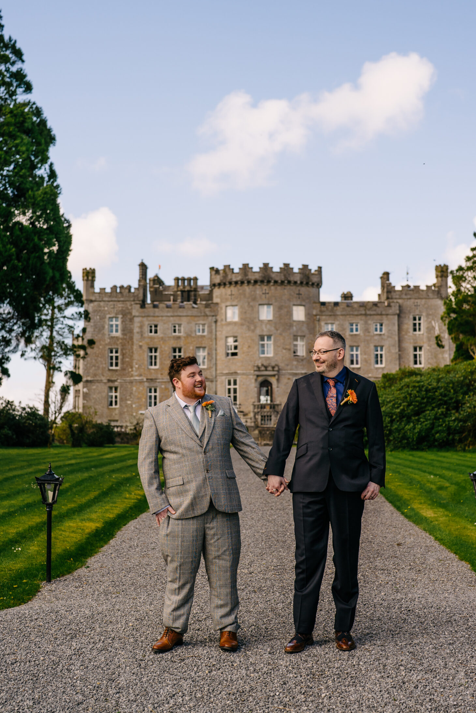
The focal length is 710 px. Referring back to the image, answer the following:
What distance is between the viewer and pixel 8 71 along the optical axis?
843 inches

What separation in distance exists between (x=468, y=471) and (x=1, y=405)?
672 inches

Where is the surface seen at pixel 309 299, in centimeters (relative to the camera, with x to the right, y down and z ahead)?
(449, -358, 4435)

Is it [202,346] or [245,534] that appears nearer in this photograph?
[245,534]

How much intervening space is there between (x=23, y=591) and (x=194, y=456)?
2.63 meters

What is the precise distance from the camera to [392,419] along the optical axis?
72.2 feet

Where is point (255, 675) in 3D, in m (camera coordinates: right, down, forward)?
(0.10, 1.83, 4.13)

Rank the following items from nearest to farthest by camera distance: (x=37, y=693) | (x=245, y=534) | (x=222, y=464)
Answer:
(x=37, y=693)
(x=222, y=464)
(x=245, y=534)

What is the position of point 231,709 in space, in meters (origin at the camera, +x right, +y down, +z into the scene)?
(-0.03, 1.82, 3.72)

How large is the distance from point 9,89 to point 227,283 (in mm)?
23991

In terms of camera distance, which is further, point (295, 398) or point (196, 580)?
point (196, 580)

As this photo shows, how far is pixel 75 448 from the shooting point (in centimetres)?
2524

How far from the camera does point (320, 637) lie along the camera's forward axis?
477 cm

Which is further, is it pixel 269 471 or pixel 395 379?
pixel 395 379

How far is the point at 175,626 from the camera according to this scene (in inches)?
181

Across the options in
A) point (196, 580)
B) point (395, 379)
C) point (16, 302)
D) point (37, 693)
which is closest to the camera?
point (37, 693)

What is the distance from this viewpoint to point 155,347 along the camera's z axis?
45607 mm

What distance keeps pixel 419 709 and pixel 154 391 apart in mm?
41898

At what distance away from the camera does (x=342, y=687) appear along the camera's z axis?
13.0 ft

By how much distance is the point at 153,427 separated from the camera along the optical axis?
4.78 m

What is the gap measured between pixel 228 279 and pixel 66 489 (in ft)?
107

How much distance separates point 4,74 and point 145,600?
1961 cm

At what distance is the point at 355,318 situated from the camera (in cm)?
4498
